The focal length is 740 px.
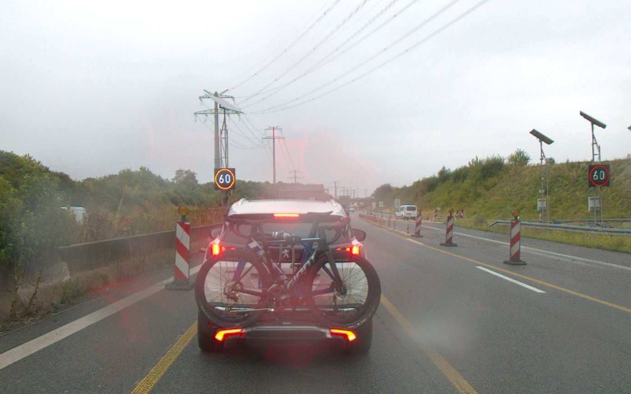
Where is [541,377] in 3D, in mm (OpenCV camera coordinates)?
(2020, 1537, 6578)

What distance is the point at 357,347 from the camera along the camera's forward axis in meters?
6.39

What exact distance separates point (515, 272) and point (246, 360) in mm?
12007

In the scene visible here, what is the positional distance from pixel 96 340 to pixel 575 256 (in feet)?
60.3

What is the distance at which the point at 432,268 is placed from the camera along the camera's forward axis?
18714 mm

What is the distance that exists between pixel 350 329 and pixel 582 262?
53.6 ft

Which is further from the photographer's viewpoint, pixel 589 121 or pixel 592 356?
pixel 589 121

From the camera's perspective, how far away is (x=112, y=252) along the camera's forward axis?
47.9ft

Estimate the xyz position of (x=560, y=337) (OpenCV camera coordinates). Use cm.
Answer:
(290, 158, 868)

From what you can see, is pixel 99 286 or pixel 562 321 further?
pixel 99 286

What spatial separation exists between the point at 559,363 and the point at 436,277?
8884mm

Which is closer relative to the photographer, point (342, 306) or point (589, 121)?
point (342, 306)

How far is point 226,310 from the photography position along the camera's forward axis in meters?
6.58

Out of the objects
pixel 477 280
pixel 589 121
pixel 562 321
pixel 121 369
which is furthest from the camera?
pixel 589 121

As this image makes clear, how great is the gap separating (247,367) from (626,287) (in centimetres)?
1063

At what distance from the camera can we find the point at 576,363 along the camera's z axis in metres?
7.30

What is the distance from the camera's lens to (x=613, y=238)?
3191 centimetres

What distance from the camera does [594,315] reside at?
10.7 m

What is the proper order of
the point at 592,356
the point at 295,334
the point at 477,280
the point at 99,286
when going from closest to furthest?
the point at 295,334 < the point at 592,356 < the point at 99,286 < the point at 477,280

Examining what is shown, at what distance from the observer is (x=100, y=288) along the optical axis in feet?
42.0

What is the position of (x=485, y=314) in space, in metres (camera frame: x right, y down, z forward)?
(2.44, 1.60, 10.56)

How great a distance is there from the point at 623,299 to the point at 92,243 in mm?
9380

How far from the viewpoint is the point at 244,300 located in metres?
7.01
